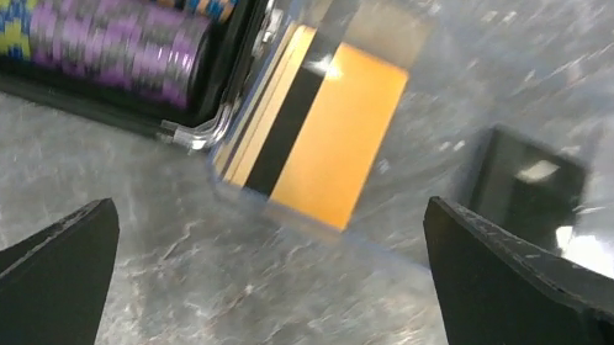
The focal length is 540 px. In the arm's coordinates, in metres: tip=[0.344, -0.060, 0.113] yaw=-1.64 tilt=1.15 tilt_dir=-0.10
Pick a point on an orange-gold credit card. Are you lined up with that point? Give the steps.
Orange-gold credit card: pixel (303, 144)
Going straight down, the gripper lands at: (259, 244)
Offset right in the image ≈ 0.019 m
Offset up in the image ≈ 0.042 m
Image right, in the arm's axes = (cos(yaw), sin(yaw)) = (cos(-1.64), sin(-1.64)) = (-0.069, -0.998)
Image up, in the arm's axes = (-sin(yaw), cos(yaw)) = (0.998, -0.069)
Move = offset right · image right + offset up · image up = 0.019 · (-0.069, -0.998) + 0.042 · (0.998, -0.069) = (0.041, -0.022) m
Target = tip + move = (0.344, -0.060) + (0.041, -0.022) = (0.385, -0.082) m
Distance to move = √(0.041² + (-0.022)²) = 0.047 m
Lined up (within 0.02 m)? 0.047 ≥ 0.02, so no
